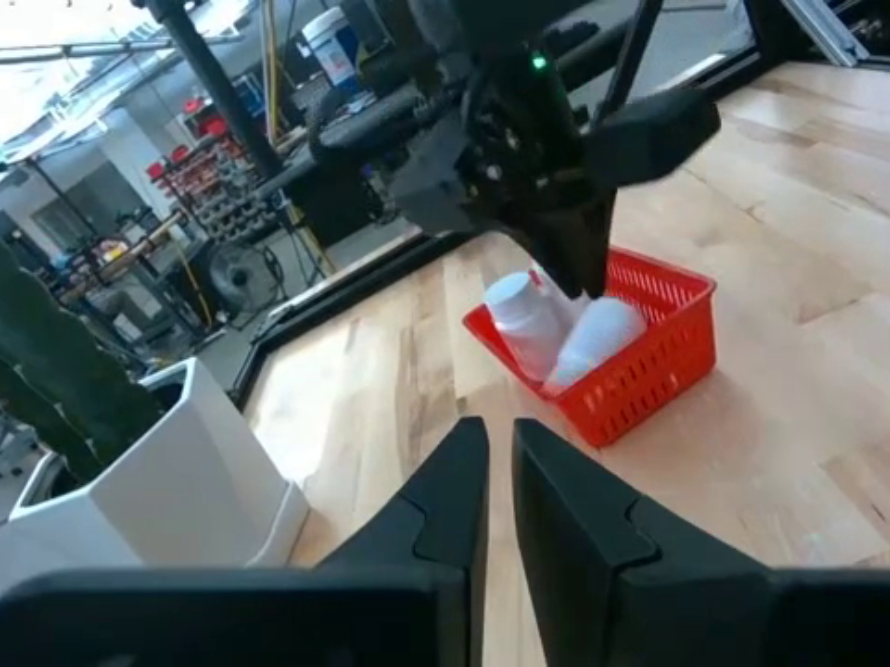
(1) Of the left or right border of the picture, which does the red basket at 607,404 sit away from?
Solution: left
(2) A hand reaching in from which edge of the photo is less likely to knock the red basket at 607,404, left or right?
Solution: left
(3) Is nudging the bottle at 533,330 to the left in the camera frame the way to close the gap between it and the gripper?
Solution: yes
